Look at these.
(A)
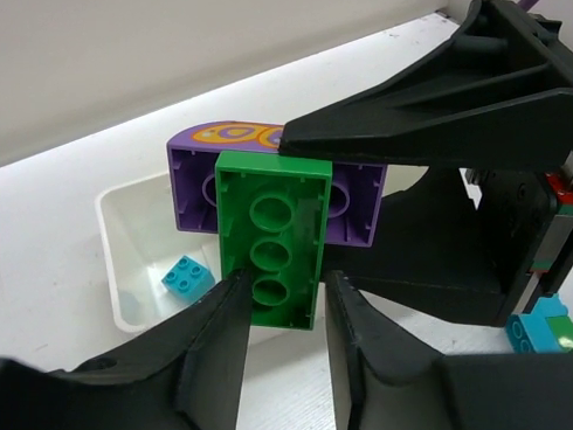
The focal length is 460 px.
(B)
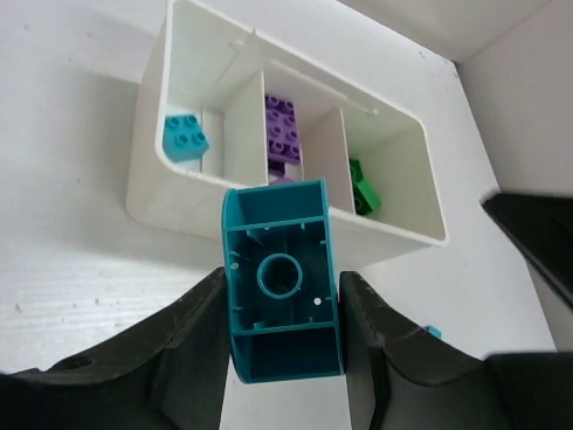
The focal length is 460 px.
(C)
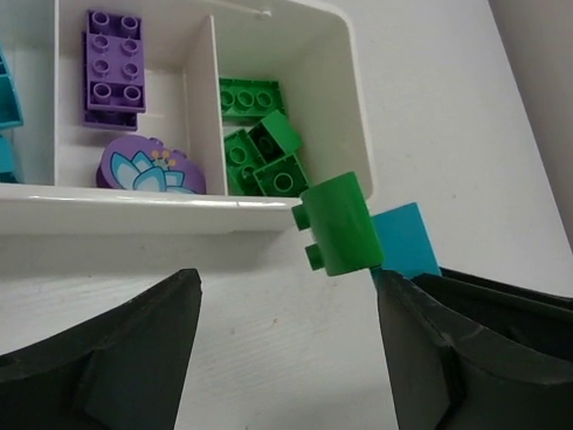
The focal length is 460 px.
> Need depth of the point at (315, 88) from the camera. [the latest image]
0.332m
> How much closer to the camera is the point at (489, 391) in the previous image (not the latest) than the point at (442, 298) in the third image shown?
0.117m
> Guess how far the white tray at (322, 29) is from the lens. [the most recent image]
0.317m
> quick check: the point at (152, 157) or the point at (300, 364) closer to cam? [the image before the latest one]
the point at (300, 364)
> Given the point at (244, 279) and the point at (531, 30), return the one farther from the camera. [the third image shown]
the point at (531, 30)
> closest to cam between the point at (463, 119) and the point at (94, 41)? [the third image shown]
the point at (94, 41)
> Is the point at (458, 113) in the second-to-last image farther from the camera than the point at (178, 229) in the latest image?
yes
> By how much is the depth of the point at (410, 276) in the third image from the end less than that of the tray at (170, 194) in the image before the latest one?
0.131m
